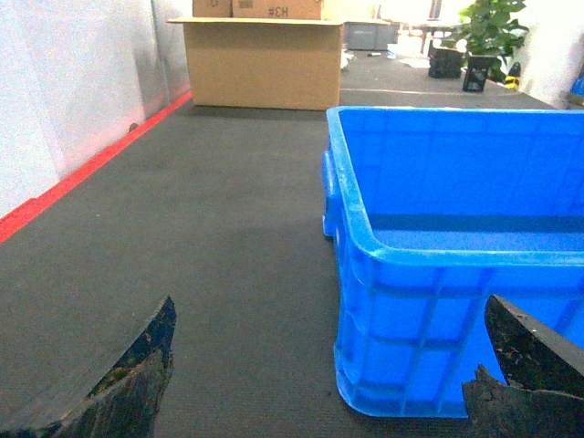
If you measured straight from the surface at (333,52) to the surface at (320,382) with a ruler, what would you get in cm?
92.9 cm
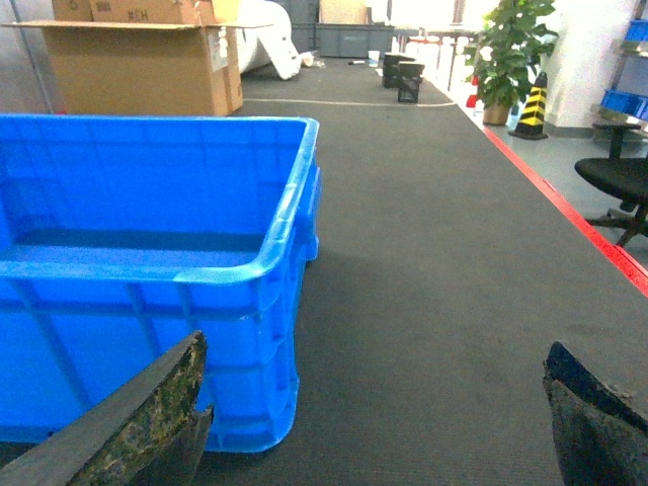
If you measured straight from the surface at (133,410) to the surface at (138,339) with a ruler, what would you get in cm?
18.7 cm
